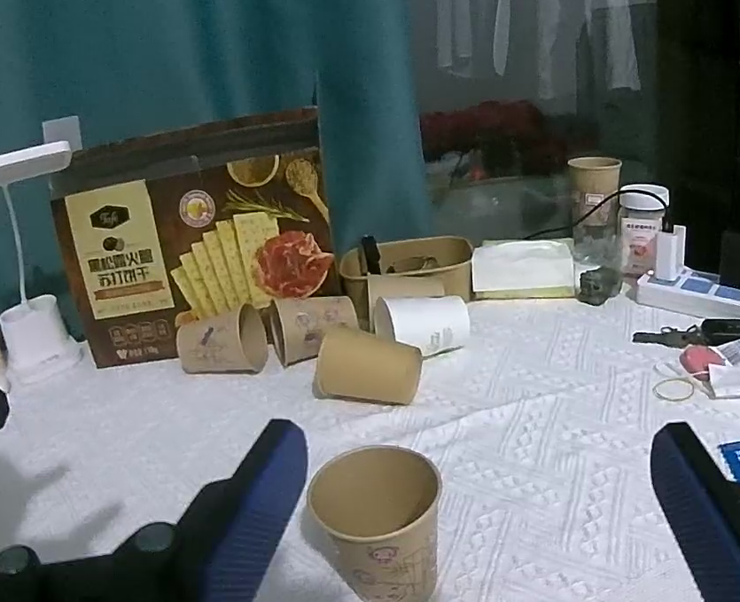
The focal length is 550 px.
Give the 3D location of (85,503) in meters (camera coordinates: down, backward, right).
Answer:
(0.171, -0.401, -0.252)

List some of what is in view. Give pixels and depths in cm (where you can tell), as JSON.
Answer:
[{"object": "white tablecloth", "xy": [556, 441], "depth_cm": 40.1}, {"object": "brown tub", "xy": [415, 259]}, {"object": "brown paper cup", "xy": [384, 535]}, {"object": "power strip", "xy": [716, 294], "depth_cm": 51.1}, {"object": "cracker box", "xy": [202, 241], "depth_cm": 57.7}, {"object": "white desk lamp", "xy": [41, 338], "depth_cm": 62.3}]

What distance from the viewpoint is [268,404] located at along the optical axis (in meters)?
0.518

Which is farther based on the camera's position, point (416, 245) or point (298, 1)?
point (416, 245)

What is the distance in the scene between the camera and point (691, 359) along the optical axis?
44.7cm

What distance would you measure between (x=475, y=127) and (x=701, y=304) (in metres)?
0.675

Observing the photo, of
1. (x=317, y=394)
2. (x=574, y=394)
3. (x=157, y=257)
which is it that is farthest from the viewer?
(x=157, y=257)

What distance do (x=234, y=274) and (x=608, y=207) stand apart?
474mm

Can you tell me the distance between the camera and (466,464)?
399mm

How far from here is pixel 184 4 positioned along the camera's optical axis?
577mm

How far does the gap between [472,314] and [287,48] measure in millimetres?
397

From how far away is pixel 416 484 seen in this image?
300mm

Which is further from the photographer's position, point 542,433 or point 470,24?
point 470,24

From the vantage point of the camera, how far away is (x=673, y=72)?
1.021 m

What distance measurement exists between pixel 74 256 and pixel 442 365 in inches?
17.11

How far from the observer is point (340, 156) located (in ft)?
2.185

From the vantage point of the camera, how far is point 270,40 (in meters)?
0.618

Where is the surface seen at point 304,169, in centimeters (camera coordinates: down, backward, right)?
(-13.7, -56.4, -7.2)
